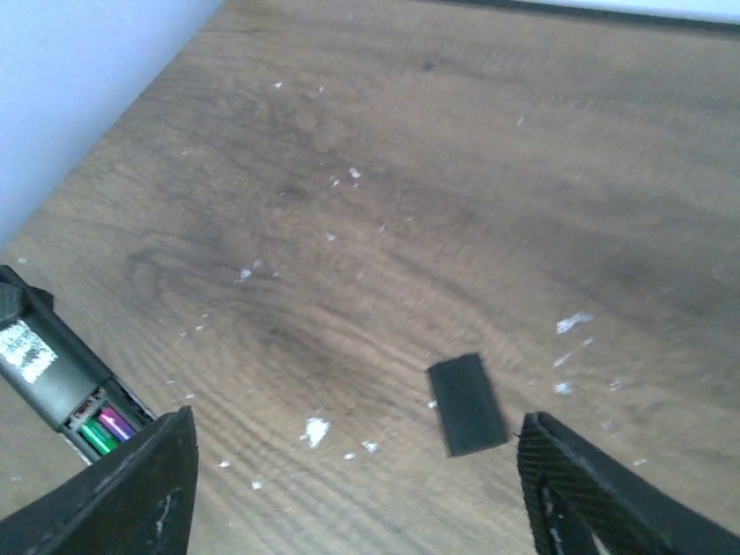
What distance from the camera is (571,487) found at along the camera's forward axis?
78 millimetres

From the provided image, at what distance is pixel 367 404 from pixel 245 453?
102 millimetres

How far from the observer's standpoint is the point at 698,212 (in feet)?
1.036

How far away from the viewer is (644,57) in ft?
1.270

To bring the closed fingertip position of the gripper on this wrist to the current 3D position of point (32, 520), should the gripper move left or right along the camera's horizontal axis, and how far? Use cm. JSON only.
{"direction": "left", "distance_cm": 4.4}

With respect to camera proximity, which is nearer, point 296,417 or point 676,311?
point 676,311

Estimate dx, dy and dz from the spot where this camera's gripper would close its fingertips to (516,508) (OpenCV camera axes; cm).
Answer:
(8.9, 10.6, 17.7)

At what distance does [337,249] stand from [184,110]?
0.324 m

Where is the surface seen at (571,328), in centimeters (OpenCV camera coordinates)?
(14.0, 3.5, 30.8)

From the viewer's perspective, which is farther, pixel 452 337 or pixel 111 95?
pixel 111 95

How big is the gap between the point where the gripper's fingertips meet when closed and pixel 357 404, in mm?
243

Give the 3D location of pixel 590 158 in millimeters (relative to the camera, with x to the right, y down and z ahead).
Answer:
(179, -95, 360)

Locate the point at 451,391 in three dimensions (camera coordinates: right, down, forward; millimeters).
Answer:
(57, 78, 308)

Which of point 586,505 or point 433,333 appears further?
point 433,333

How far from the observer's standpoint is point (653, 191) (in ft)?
1.090

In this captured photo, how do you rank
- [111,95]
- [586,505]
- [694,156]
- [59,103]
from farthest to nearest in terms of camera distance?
[111,95]
[59,103]
[694,156]
[586,505]

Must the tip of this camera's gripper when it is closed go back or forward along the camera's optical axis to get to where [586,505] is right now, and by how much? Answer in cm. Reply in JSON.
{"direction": "back", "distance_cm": 2.2}

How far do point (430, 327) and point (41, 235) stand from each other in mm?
498

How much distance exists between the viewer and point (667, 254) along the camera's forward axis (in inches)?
12.17

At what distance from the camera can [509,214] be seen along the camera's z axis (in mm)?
361

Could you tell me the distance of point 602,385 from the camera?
28.6 cm

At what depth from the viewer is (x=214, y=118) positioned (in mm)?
539

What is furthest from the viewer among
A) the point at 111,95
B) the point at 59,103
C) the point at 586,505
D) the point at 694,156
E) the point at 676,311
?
the point at 111,95

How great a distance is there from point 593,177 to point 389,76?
0.788ft

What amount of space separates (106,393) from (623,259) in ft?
1.098

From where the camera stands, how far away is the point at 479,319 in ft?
1.085

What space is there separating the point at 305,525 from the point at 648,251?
30.4 cm
